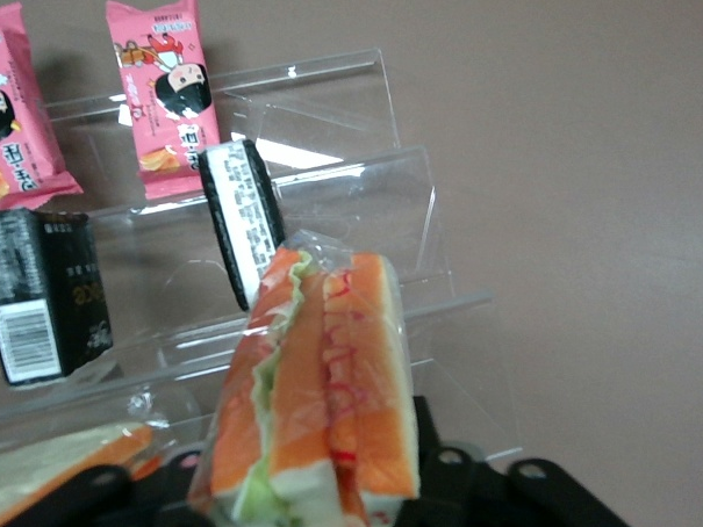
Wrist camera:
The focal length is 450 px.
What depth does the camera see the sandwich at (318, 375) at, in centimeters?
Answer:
The sandwich at (318, 375) sits about 12.6 cm away.
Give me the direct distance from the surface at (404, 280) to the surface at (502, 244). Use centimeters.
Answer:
I'd say 8.4 cm.
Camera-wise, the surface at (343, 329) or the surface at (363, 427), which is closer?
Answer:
The surface at (363, 427) is nearer the lens.
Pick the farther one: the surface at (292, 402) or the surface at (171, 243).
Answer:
It would be the surface at (171, 243).
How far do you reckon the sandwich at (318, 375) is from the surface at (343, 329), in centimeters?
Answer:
I'd say 2.3 cm.
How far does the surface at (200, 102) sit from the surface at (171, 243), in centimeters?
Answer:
Best guess: 11.0 cm.
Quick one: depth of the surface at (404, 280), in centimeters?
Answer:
Looks like 34.7 cm.
